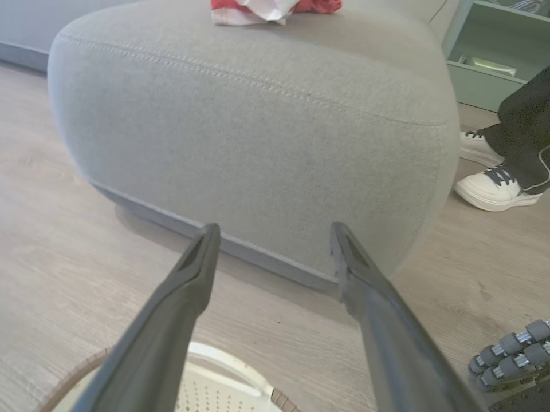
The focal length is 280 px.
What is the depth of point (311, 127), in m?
0.275
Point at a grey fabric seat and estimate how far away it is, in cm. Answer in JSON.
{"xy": [270, 130], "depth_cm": 28.8}
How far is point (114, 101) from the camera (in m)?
0.339
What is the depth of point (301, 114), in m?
0.274
